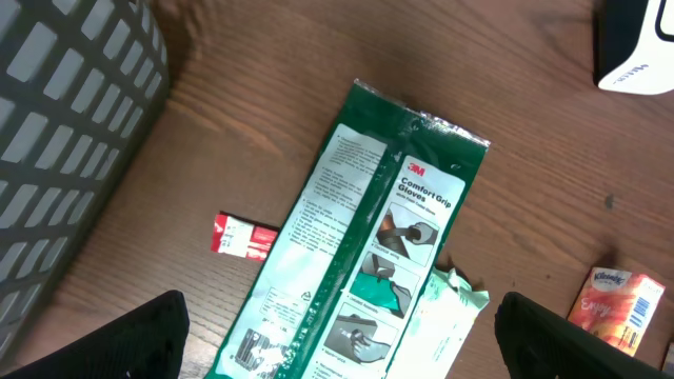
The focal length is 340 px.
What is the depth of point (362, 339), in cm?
28.1
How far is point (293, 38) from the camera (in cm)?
33.7
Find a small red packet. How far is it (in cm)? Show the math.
Pixel: (244, 238)
Edges: (214, 230), (270, 248)
Span in the image = √((270 - 214)² + (248 - 230)²) = 59 px
True span ≈ 5.2 cm
Distance from the camera = focal length × true span / span in the image = 340 × 5.2 / 59 = 30.0 cm
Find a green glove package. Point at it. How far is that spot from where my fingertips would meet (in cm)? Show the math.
Where the fingertips would meet: pixel (336, 311), depth ≈ 9.5 cm
Green glove package: pixel (319, 327), depth ≈ 28.3 cm
Forward = object depth - fingertip depth = 28.3 - 9.5 = 18.8 cm
Right of the fingertips ≈ -1.6 cm
Down from the fingertips ≈ 8.1 cm
Total distance = √(forward² + right² + down²) = √(18.8² + (-1.6)² + 8.1²) = 20.5 cm
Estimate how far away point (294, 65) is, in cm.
33.4
